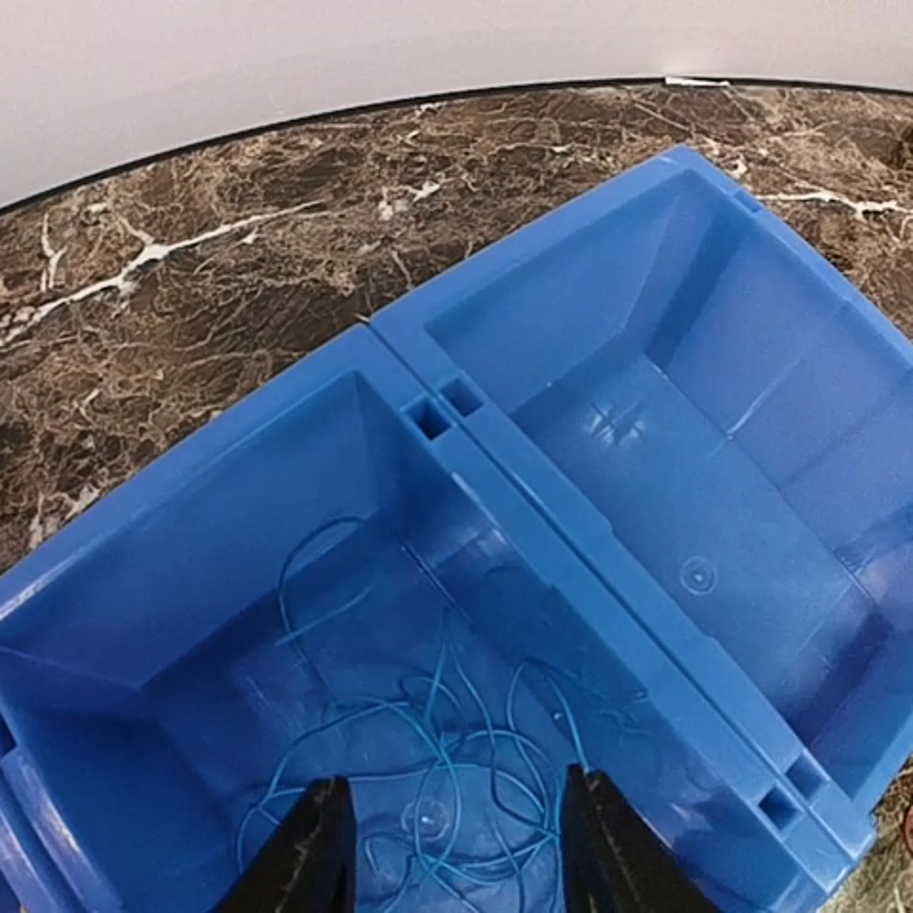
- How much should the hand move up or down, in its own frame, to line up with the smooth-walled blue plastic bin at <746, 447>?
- Down: 2.4 centimeters.
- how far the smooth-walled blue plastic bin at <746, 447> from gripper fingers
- 24.7 centimeters.
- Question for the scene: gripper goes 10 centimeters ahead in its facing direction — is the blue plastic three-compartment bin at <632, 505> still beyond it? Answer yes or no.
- Yes.
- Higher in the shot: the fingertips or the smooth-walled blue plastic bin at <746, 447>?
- The smooth-walled blue plastic bin at <746, 447>.
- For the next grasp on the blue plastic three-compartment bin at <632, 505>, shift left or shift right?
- Right.
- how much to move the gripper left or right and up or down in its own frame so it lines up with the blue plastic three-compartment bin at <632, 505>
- Right: 7.9 centimeters, down: 4.4 centimeters.
